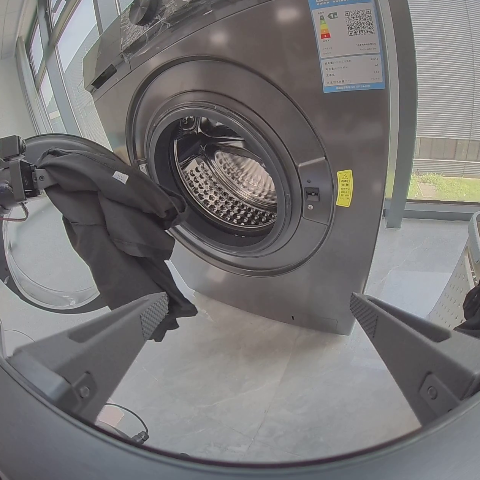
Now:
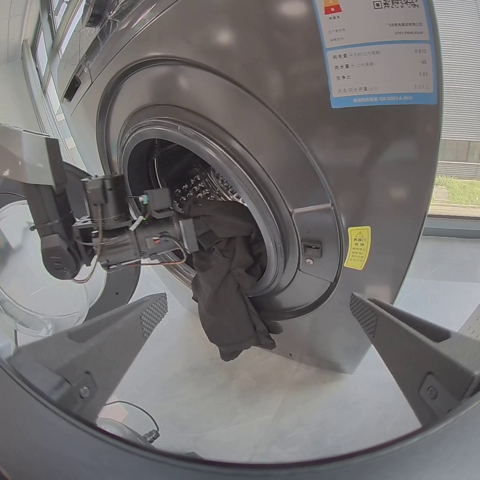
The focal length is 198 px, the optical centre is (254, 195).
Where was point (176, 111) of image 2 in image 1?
[212, 95]
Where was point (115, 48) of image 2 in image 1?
[161, 44]
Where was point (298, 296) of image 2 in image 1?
[302, 244]
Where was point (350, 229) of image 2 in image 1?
[338, 173]
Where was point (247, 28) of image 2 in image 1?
[272, 42]
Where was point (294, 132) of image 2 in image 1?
[300, 108]
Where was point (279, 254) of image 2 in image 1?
[287, 203]
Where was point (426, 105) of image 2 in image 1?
[378, 89]
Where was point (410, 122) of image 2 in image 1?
[370, 100]
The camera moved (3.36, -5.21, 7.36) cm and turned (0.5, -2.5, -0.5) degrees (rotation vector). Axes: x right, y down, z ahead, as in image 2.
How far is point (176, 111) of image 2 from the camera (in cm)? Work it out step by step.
Same point in image 1: (212, 95)
Lens distortion: too large to triangulate
Estimated depth ≈ 18.9 cm
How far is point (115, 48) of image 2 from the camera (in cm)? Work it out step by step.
Same point in image 1: (161, 44)
Lens distortion: too large to triangulate
Estimated depth ≈ 16.1 cm
